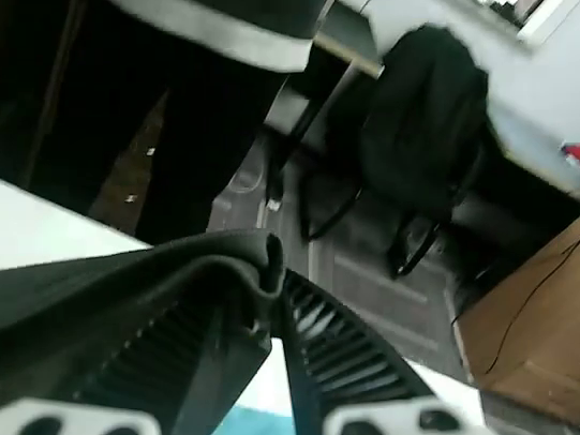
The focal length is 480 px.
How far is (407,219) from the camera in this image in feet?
7.325

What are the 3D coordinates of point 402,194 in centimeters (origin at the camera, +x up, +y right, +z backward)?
(8.7, 42.1, -181.0)

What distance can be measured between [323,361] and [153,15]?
82.4cm

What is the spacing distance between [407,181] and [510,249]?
771mm

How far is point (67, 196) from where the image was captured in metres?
1.102

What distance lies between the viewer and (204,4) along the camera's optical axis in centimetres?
77.2

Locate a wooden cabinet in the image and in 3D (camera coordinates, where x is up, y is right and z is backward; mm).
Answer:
(543, 311), at (-329, 888, -1723)

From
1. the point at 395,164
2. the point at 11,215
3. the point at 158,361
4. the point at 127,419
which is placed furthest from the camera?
the point at 395,164

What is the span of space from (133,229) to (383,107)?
3.328 feet

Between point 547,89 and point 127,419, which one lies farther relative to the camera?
point 547,89

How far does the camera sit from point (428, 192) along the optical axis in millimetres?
1849

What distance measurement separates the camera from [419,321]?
6.167 feet

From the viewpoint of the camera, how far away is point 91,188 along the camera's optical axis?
1.114 metres

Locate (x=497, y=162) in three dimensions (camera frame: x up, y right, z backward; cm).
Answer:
(22.8, 85.6, -199.9)

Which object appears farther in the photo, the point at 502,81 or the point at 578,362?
the point at 502,81

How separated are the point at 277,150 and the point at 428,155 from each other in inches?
26.39

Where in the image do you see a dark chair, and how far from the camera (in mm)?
(425,128), 1824 mm

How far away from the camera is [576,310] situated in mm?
1615

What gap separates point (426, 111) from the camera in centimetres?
180.7
